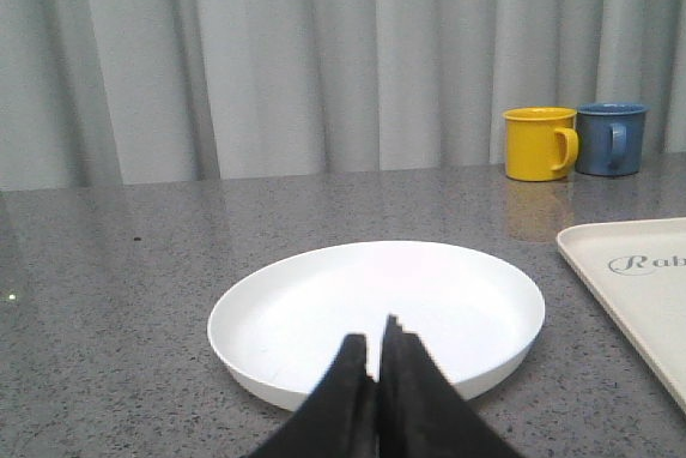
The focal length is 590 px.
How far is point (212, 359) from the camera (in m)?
0.324
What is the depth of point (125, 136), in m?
0.697
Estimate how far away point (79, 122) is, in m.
0.716
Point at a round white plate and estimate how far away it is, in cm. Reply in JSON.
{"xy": [377, 309], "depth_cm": 36.6}
